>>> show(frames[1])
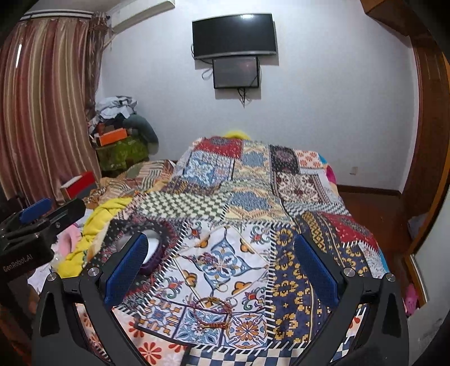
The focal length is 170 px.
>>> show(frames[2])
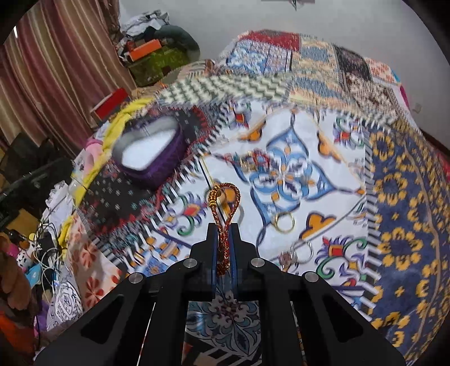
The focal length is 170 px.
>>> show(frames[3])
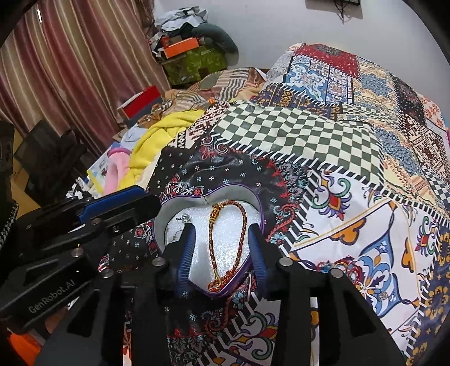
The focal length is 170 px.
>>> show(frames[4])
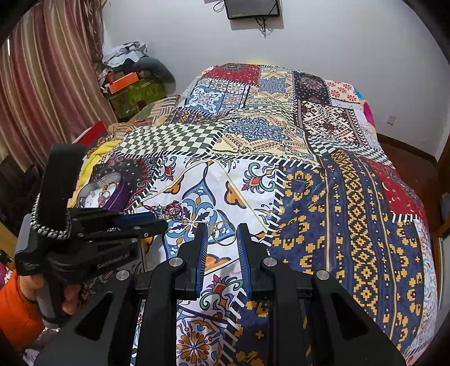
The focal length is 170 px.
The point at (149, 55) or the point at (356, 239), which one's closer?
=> point at (356, 239)
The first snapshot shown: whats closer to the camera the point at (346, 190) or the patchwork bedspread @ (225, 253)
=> patchwork bedspread @ (225, 253)
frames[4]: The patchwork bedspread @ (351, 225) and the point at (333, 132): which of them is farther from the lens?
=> point at (333, 132)
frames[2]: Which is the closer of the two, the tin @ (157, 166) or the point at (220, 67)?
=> tin @ (157, 166)
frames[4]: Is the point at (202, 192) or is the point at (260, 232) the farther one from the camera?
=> point at (202, 192)
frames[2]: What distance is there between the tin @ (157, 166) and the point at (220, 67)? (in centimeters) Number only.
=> 45.7
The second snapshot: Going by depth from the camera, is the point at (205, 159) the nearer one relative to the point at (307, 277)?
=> no
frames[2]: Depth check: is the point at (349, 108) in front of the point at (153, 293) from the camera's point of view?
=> no
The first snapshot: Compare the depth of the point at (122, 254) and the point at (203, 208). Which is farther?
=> point at (203, 208)
